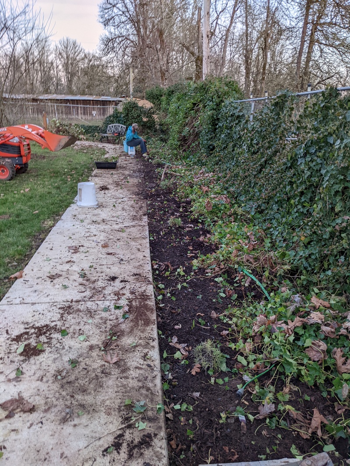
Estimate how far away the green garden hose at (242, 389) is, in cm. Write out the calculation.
Endpoints: (238, 395), (274, 363)
Physical span ≈ 36.2 cm
Span in the image = √((274 − 238)² + (395 − 363)²) = 48 px
Focal length ≈ 330 px
Depth = focal length × physical span / span in the image = 330 × 36.2 / 48 = 248.9 cm
